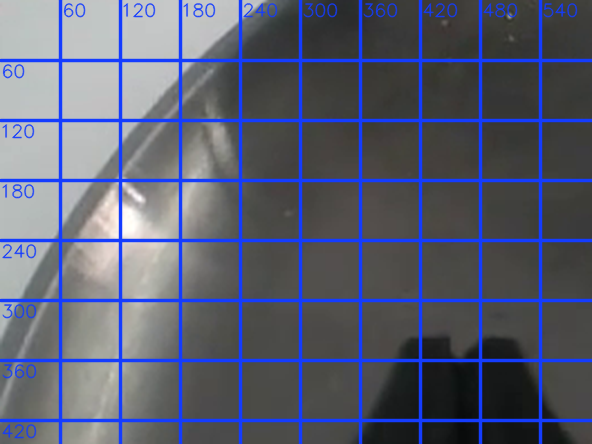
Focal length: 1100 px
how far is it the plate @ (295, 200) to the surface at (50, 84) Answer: ~6.0 cm
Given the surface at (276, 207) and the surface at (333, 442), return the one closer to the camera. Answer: Should be the surface at (333, 442).
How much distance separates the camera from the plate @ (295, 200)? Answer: Maybe 18.1 cm.
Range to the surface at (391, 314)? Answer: 16.8 cm from the camera.
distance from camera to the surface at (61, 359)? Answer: Close to 17.3 cm.
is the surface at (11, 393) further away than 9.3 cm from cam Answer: yes
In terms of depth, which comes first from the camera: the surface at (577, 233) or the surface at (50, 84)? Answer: Pretty sure it's the surface at (577, 233).
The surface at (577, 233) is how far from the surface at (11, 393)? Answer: Estimated: 8.7 cm.
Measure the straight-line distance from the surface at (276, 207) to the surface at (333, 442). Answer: My estimate is 4.1 cm.
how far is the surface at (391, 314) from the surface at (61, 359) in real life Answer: Roughly 4.9 cm.
